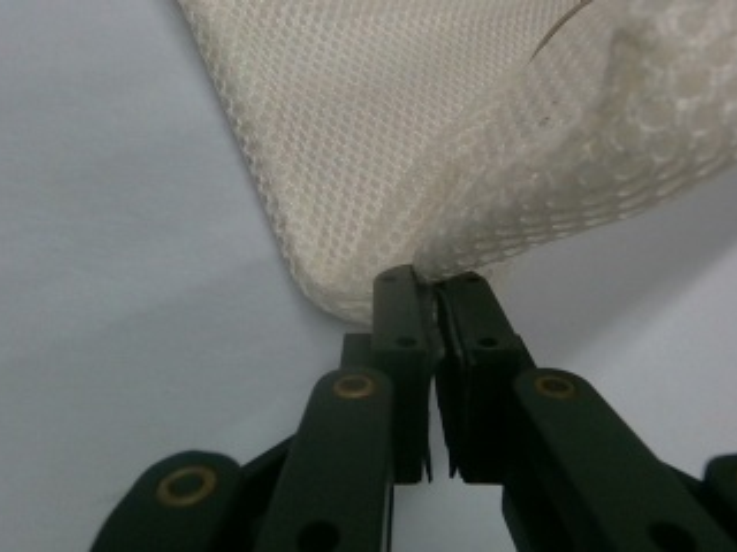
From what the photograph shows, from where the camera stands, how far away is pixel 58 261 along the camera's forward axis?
0.382ft

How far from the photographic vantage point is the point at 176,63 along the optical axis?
0.145 meters

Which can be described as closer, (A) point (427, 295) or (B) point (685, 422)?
(A) point (427, 295)

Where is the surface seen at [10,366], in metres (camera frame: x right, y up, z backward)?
(-0.076, -0.019, -0.106)

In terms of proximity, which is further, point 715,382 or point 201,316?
point 715,382

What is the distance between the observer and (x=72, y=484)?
0.340 feet

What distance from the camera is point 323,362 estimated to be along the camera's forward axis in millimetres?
131

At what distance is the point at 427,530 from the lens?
126mm

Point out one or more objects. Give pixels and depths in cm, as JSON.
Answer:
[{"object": "towel", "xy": [408, 127], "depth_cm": 16.1}]

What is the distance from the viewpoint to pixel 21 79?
127 millimetres

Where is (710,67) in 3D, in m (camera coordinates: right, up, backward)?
(0.034, 0.021, -0.048)

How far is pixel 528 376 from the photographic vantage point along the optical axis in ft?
0.240

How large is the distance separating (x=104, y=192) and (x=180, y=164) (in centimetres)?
2.0

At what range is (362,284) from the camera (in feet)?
0.385

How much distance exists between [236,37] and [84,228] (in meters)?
0.071

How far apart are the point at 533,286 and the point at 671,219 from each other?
8.1 cm

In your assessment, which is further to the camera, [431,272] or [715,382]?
[715,382]

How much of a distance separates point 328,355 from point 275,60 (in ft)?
0.294
